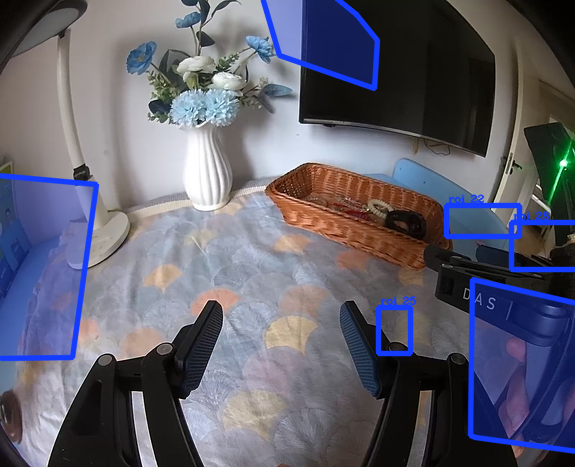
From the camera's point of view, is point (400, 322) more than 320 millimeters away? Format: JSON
{"result": false}

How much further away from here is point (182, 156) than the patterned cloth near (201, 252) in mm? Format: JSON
{"result_mm": 91}

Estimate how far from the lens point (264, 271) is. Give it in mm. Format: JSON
{"result_mm": 286}

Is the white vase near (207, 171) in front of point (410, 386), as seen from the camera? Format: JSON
{"result": false}

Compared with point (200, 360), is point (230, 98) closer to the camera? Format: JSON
{"result": false}

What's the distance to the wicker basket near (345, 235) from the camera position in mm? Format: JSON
{"result_mm": 310}

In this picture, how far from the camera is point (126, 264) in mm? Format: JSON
{"result_mm": 281}

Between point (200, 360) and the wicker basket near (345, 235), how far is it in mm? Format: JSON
{"result_mm": 270}

